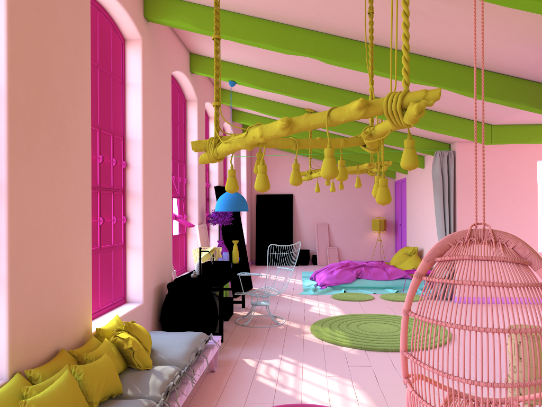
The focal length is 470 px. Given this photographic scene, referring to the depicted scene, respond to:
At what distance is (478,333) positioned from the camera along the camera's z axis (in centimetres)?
647

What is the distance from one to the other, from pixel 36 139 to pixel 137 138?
2.06 meters

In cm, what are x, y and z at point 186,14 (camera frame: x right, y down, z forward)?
(-92, -212, 513)

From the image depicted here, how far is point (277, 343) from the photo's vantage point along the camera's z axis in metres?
6.02

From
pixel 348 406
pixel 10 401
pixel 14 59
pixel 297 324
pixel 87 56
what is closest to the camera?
pixel 10 401

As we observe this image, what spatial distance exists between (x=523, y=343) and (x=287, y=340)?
10.9 ft

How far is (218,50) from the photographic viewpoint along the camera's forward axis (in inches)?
141

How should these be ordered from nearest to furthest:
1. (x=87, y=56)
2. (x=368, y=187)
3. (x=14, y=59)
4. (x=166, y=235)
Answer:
(x=14, y=59), (x=87, y=56), (x=166, y=235), (x=368, y=187)

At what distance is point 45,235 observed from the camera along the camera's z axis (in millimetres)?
3205

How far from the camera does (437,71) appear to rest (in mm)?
4922

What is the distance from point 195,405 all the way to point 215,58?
9.63 feet

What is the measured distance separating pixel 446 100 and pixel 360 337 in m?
3.33

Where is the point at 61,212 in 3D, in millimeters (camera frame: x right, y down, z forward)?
(-1526, 28, 3412)

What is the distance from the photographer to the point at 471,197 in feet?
27.9

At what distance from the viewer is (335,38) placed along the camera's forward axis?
500 cm

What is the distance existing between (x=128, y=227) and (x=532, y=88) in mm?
4506

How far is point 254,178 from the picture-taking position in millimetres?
14874

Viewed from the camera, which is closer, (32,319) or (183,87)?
(32,319)

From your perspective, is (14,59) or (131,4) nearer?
(14,59)

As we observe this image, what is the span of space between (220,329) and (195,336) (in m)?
1.59

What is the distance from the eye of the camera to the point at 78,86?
3.69m

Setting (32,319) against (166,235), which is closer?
(32,319)

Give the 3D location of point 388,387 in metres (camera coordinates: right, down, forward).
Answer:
(1.14, 1.72, 4.53)
